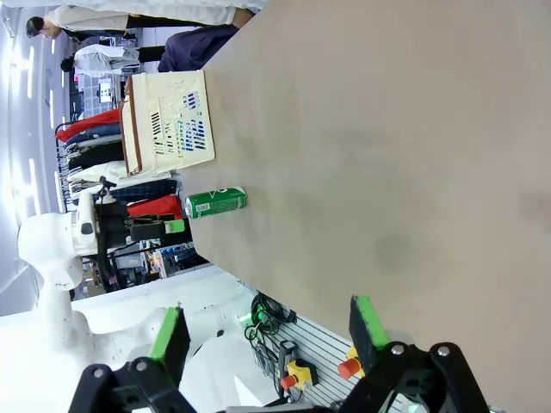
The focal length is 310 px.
Looking at the surface at [139, 385] and the can at [216, 202], what sits nearer the lens is the surface at [139, 385].
The basket at [168, 129] is at a depth of 73.2 centimetres.
Checking the surface at [242, 229] against the surface at [354, 169], the one with less depth is the surface at [354, 169].
